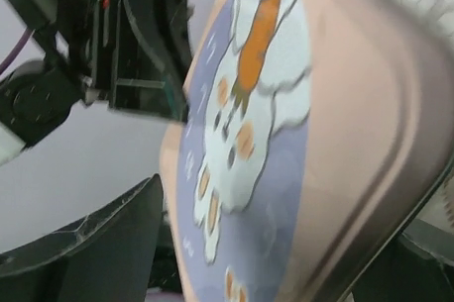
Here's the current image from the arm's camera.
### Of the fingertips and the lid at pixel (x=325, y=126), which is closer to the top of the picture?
the lid at pixel (x=325, y=126)

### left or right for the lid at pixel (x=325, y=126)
right

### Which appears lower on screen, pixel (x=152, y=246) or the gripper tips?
pixel (x=152, y=246)

